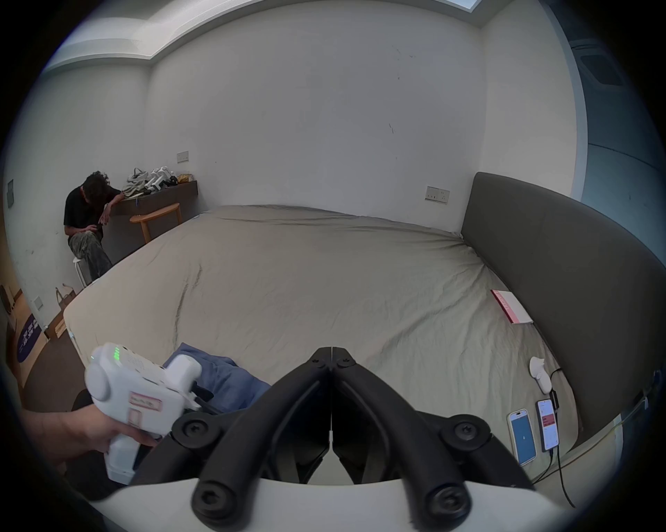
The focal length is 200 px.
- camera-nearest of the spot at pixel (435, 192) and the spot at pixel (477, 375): The spot at pixel (477, 375).
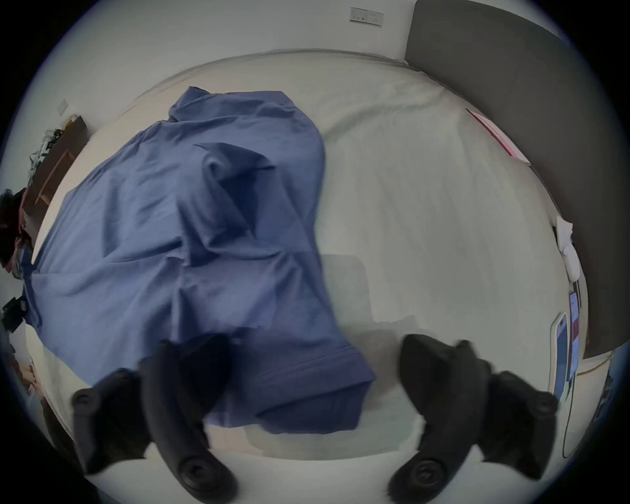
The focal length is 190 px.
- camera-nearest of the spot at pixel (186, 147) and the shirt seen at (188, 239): The shirt seen at (188, 239).
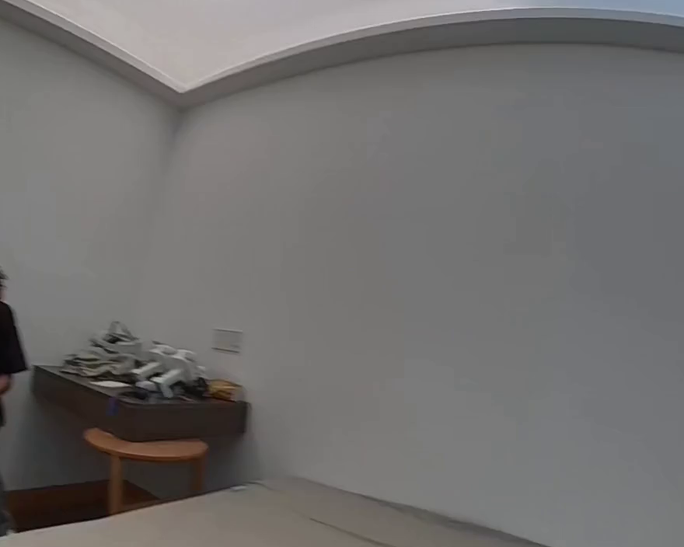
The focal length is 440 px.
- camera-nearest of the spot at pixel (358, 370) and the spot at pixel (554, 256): The spot at pixel (554, 256).
